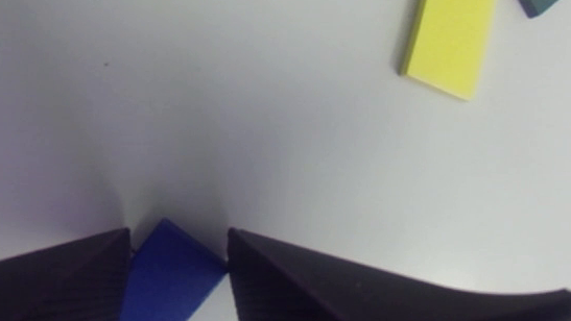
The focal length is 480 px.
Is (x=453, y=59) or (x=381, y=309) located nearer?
(x=381, y=309)

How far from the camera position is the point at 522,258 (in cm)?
13.3

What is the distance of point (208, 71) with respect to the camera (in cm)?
11.8

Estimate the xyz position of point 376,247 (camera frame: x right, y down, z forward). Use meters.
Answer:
(0.025, 0.023, 0.126)

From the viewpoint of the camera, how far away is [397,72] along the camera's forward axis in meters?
0.124

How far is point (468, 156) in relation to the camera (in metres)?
0.128

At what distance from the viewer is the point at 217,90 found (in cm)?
11.8

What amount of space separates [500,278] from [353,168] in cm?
6.1

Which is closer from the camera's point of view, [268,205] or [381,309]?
[381,309]

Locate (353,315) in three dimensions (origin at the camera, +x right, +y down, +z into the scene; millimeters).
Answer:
(10, 22, 66)

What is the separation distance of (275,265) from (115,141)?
0.054m

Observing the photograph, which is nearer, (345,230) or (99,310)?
(99,310)

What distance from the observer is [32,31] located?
4.37 inches

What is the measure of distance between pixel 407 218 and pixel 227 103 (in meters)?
0.057

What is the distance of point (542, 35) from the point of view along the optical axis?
0.129 metres

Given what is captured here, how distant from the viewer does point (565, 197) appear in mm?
134

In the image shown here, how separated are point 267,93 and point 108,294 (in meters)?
0.063
